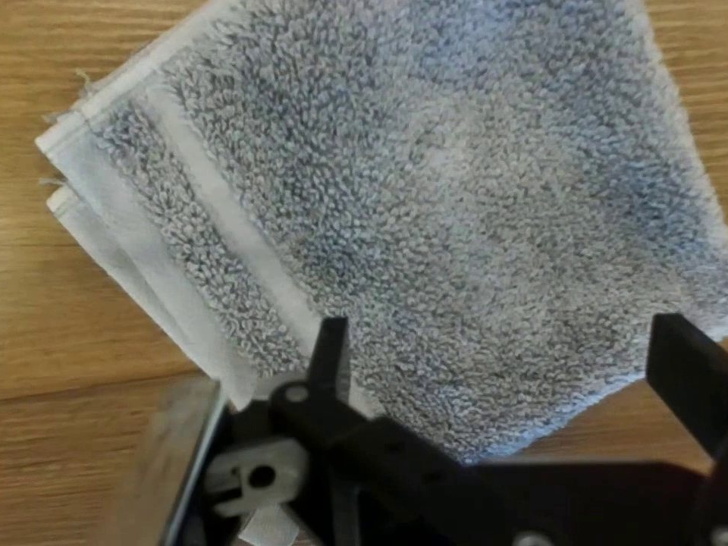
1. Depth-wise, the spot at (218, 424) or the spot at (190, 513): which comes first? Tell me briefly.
The spot at (190, 513), it seems.
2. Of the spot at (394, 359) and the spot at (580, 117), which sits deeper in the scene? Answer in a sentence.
That would be the spot at (394, 359).
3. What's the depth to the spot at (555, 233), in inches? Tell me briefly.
Around 7.6 inches.
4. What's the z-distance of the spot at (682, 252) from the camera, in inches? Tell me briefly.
Maybe 7.5 inches.
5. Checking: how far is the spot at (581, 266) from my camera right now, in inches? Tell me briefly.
Looks like 7.8 inches.
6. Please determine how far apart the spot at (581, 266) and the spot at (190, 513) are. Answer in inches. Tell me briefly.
Best guess: 6.2 inches.
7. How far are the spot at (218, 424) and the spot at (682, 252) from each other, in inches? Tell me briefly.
Just about 6.7 inches.
